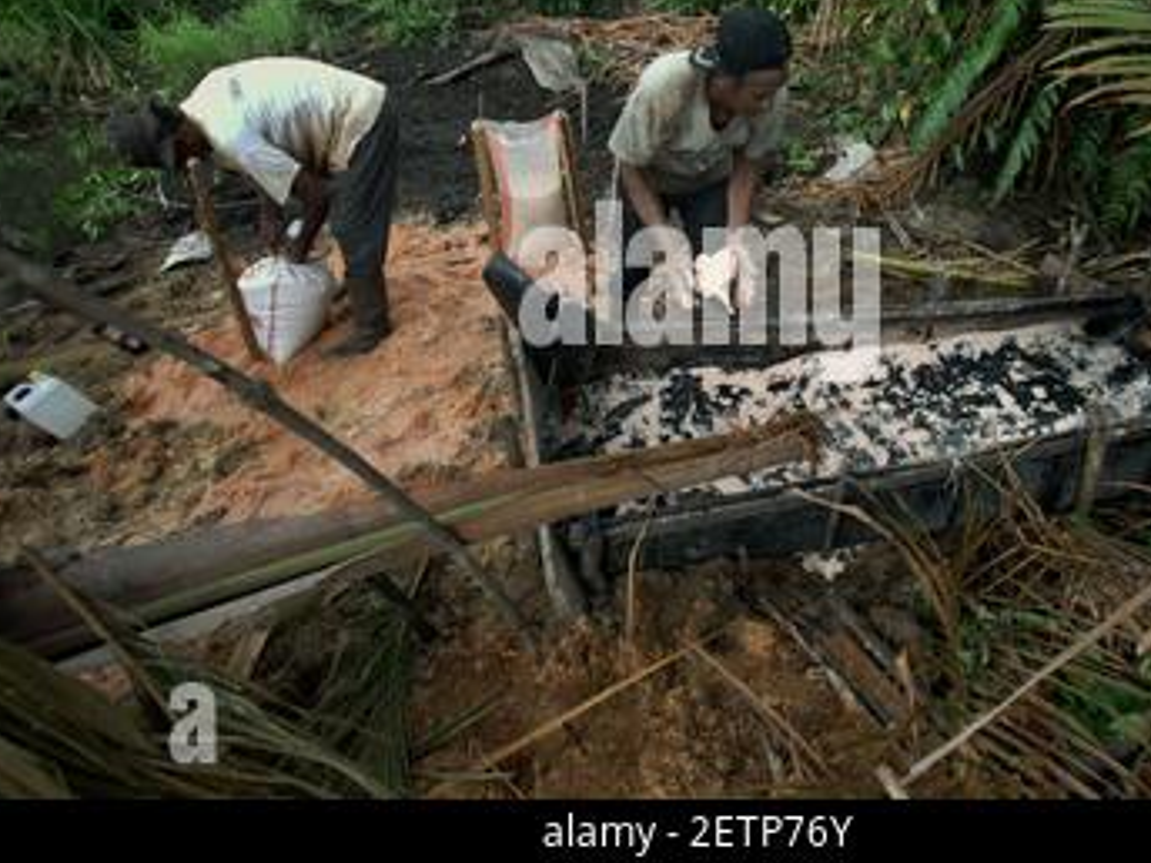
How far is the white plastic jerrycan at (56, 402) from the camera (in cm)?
361.9
